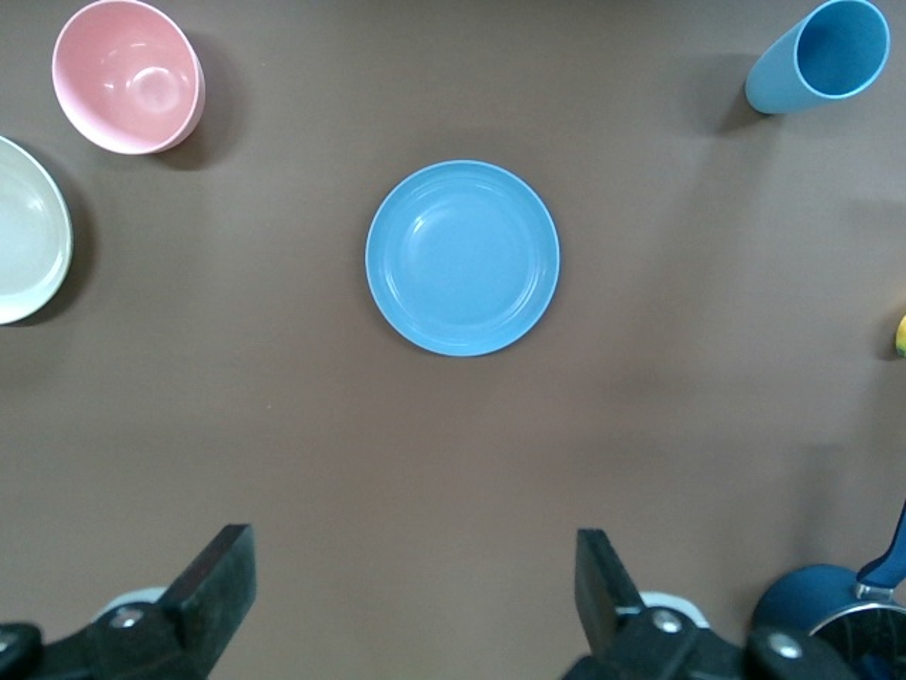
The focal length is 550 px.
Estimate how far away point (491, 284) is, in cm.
58.3
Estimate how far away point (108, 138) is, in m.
0.527
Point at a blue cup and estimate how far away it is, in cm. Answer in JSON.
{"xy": [828, 57], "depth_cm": 51.3}
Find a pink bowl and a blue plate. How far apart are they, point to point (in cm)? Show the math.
Pink bowl: at (128, 70), depth ≈ 54.0 cm
Blue plate: at (463, 248), depth ≈ 57.8 cm
Offset across the image ≈ 37.7 cm
Depth offset = 57.8 - 54.0 = 3.8 cm
Distance = sqrt(offset across the image^2 + depth offset^2) = sqrt(37.7^2 + 3.8^2) = 37.9 cm
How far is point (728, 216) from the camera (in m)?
0.576
